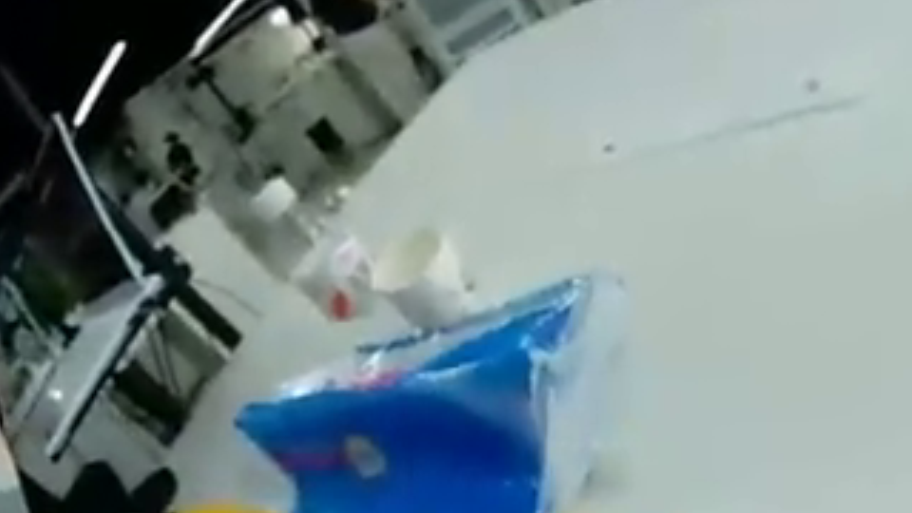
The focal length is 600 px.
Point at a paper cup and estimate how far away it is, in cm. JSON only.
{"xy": [420, 275], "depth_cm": 43.8}
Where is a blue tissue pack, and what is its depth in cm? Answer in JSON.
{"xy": [437, 440], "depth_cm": 17.0}
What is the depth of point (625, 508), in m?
0.28
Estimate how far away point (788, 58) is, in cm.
51.4
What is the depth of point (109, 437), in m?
1.46
